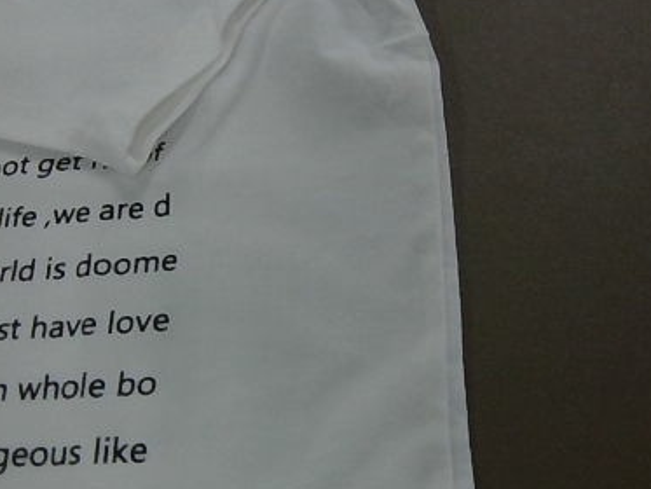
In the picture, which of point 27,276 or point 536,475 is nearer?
point 536,475

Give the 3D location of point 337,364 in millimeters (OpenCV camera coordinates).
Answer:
(4, 40, 269)

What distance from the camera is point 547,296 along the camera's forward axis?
26.4 centimetres

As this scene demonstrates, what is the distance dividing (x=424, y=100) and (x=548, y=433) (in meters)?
0.13

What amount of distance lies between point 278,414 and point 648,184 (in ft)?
0.48

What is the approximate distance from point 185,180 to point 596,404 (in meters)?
0.17

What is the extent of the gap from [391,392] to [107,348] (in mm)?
103

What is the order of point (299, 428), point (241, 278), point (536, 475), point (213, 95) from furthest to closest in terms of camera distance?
1. point (213, 95)
2. point (241, 278)
3. point (299, 428)
4. point (536, 475)

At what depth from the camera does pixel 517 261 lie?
10.66 inches

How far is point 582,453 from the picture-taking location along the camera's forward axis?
243mm

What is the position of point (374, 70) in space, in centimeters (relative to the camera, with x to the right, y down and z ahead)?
(1.9, -6.6, 30.6)

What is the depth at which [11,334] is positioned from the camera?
300mm

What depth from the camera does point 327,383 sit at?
26.8 centimetres

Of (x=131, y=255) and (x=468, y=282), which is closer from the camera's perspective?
(x=468, y=282)

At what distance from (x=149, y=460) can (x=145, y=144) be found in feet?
0.39

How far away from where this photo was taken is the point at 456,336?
0.27 metres

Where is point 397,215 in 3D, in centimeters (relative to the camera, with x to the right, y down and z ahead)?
(2.5, -1.0, 28.5)

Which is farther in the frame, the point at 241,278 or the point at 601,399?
the point at 241,278

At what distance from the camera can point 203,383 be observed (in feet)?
0.91

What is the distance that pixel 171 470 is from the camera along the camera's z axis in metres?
0.27

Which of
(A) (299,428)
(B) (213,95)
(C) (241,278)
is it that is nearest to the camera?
(A) (299,428)

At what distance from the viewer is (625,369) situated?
0.819 feet

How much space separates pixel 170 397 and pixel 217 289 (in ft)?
0.13
